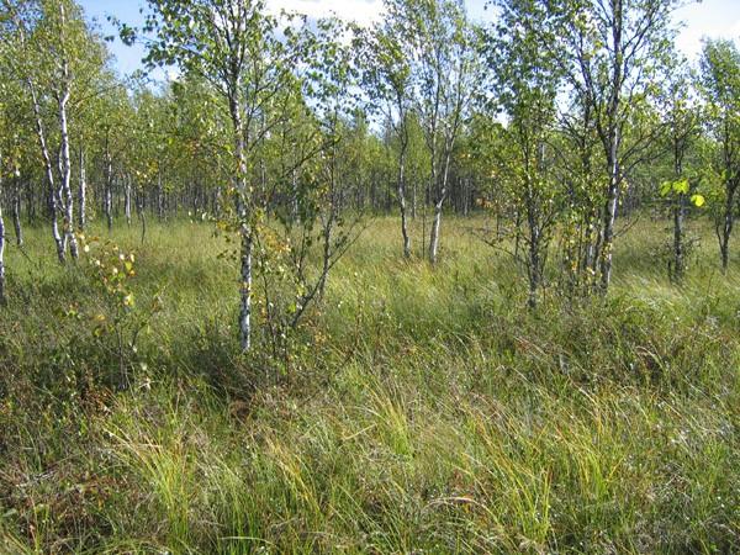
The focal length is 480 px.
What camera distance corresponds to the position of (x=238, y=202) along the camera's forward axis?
4.77 metres

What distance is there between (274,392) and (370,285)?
3.49m

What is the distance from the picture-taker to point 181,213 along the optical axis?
29.8 meters

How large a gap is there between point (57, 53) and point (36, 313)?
7179 mm

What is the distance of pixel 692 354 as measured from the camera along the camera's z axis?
4102 millimetres

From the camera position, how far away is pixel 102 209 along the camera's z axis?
33250mm

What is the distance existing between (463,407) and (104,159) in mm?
23620

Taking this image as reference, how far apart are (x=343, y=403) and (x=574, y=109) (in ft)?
17.9

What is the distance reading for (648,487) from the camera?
2484mm

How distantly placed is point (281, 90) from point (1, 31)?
868cm

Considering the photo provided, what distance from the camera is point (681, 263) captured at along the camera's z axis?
9219mm

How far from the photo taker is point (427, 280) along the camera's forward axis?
7.72 m

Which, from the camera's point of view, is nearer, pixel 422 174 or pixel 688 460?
pixel 688 460

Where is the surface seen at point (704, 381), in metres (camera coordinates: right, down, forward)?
(2.66, 0.83, 3.80)

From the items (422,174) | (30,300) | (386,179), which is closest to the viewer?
(30,300)

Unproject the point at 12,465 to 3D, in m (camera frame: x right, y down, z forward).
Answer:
(-2.27, 1.20, 3.05)

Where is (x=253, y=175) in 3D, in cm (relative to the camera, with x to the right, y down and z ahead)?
(-109, -95, 448)

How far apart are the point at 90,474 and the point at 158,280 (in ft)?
21.5

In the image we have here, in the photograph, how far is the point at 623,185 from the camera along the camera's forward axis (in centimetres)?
629

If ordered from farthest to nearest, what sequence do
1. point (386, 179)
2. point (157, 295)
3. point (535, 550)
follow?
1. point (386, 179)
2. point (157, 295)
3. point (535, 550)

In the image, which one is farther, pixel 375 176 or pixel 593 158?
pixel 375 176

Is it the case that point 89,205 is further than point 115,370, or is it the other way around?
point 89,205

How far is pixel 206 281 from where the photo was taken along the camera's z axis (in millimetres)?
8352
